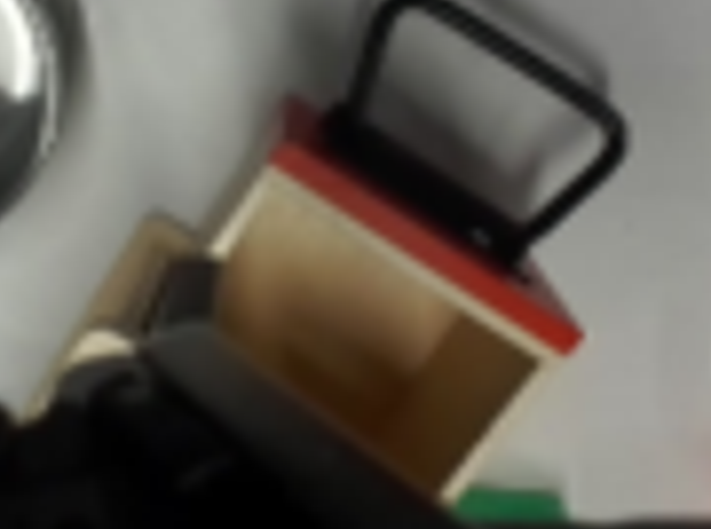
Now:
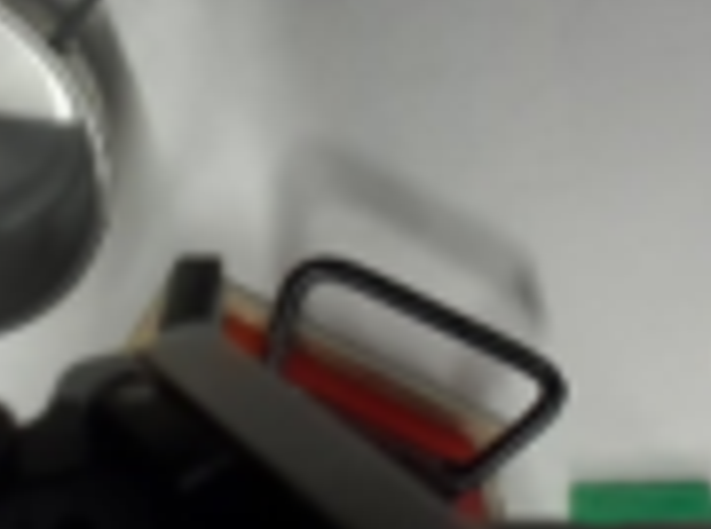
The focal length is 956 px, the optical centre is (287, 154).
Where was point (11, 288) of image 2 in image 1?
out of view
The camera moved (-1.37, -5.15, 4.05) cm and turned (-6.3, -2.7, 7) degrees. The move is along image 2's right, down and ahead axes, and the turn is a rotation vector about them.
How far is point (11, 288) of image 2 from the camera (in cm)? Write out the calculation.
Match in image 1: out of view, so can't triangulate
Depth ≈ 32.7 cm
